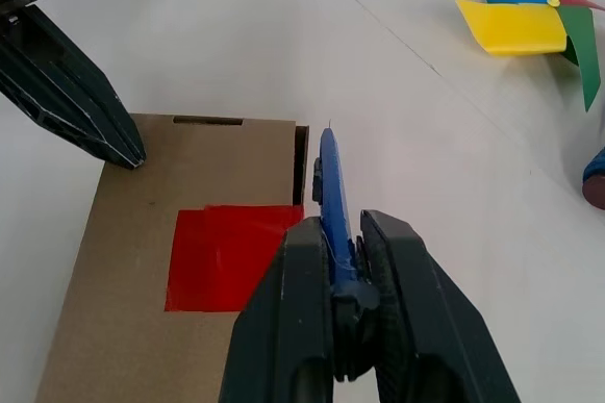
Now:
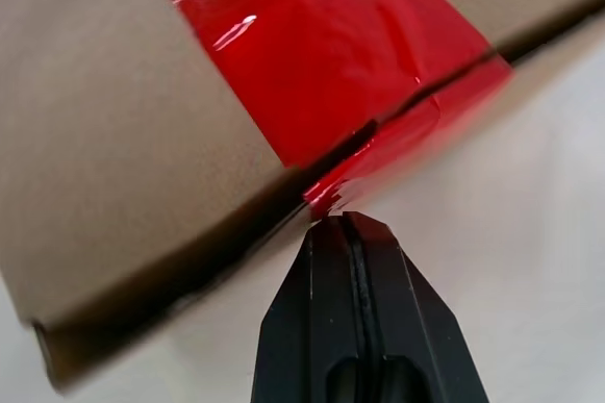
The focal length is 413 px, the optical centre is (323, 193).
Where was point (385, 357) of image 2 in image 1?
on the gripper
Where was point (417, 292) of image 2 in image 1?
on the gripper
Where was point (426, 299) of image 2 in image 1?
on the gripper
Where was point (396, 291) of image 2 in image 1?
on the gripper
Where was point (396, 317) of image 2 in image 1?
on the gripper
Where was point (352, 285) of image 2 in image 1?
on the gripper
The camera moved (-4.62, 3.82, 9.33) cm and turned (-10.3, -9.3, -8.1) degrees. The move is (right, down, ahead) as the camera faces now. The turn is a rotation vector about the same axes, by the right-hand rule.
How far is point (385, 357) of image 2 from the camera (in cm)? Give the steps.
In image 1: it moves with the camera, so can't triangulate
Depth by eye ≈ 5.9 cm
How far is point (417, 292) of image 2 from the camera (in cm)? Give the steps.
In image 1: it moves with the camera, so can't triangulate
Depth by eye ≈ 6.8 cm
